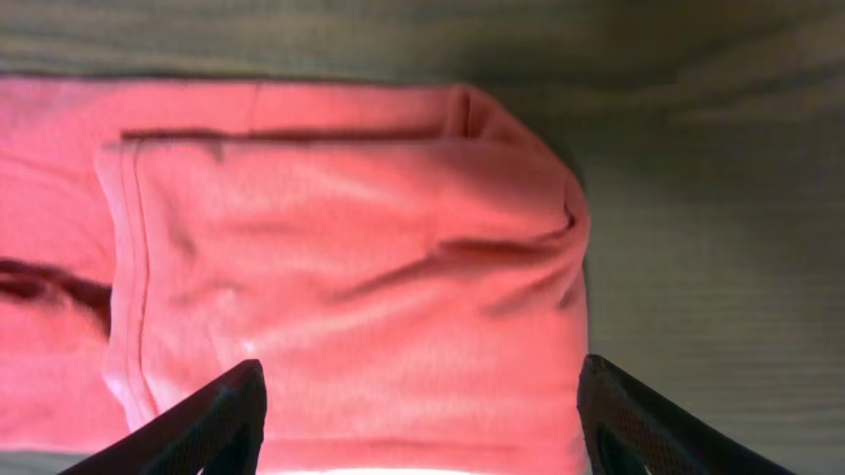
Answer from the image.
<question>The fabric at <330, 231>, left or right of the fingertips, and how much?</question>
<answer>left 0.042 m</answer>
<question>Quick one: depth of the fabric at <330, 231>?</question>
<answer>0.200 m</answer>
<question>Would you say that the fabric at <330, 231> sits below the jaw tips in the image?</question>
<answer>no</answer>
